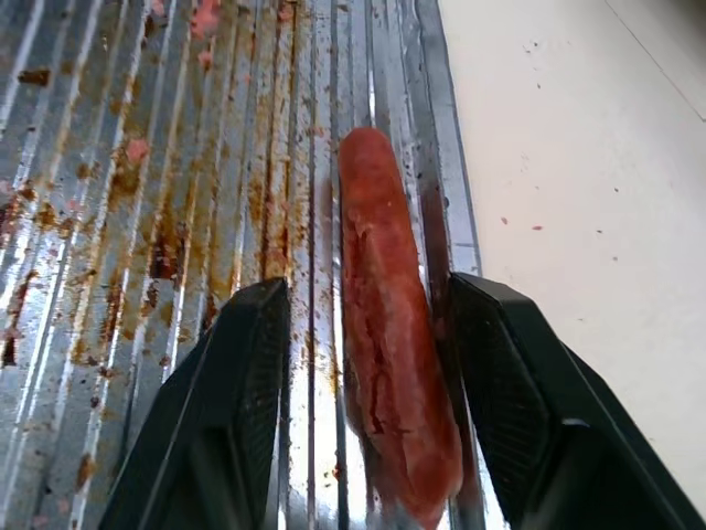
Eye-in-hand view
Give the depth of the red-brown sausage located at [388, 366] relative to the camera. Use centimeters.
It's roughly 8.8 centimeters from the lens.

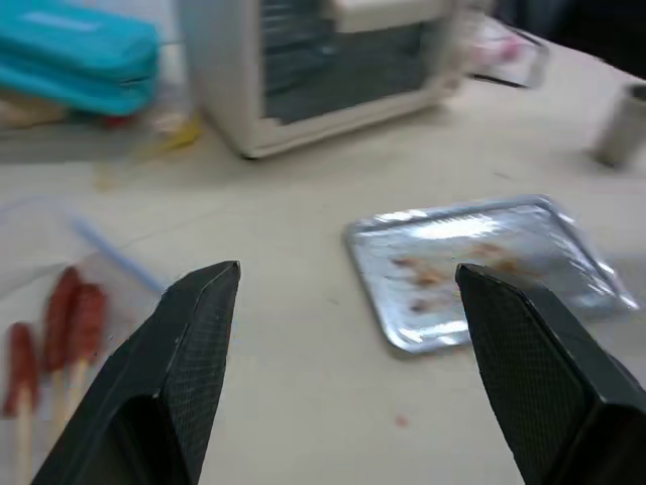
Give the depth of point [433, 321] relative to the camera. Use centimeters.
It's roughly 29.3 centimeters from the lens.

